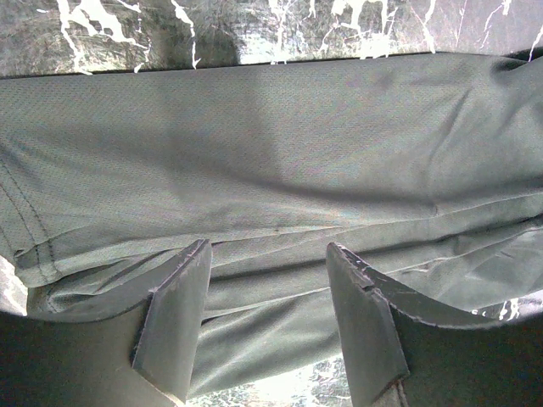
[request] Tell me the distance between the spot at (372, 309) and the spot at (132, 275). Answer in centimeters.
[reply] 17.3 centimeters
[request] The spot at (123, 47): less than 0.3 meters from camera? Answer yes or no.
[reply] Yes
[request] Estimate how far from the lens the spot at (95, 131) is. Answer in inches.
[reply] 6.6 inches
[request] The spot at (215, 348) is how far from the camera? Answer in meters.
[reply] 0.264 meters
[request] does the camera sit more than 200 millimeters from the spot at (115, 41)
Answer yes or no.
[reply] No
